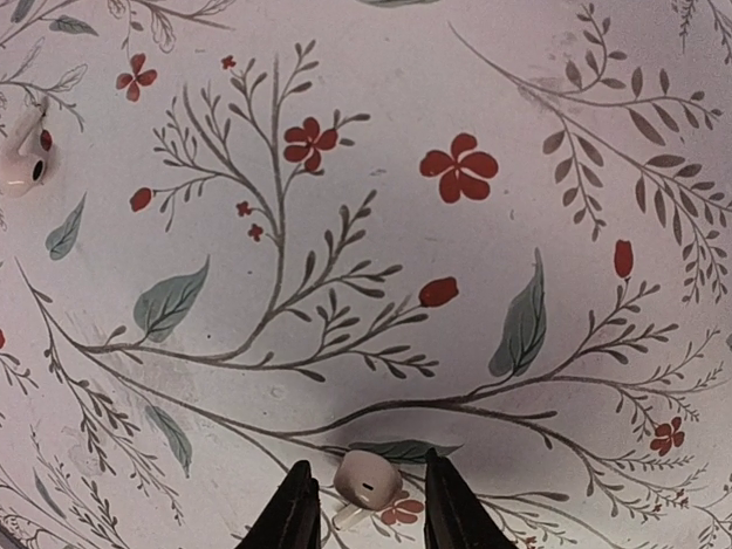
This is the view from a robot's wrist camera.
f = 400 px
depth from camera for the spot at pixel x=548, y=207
approx. 8.7 centimetres

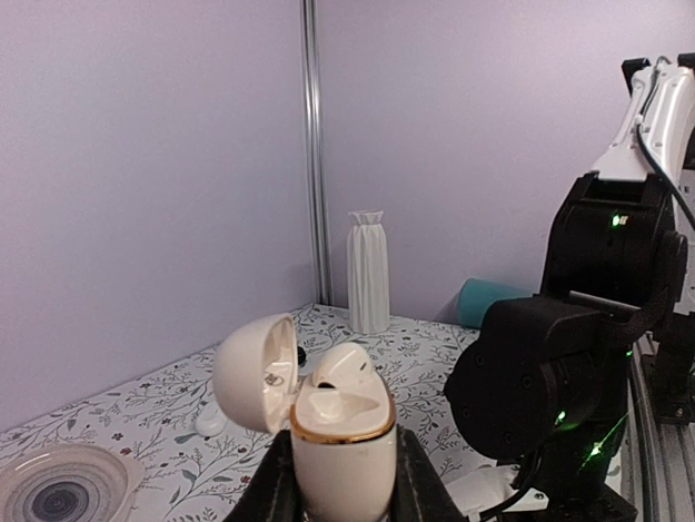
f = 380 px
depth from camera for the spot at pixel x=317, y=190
approx. 94.4 centimetres

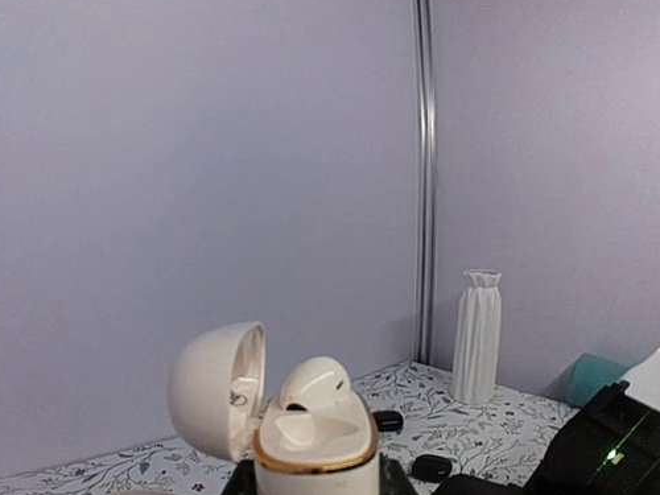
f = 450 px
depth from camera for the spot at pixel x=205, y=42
approx. 62.4 centimetres

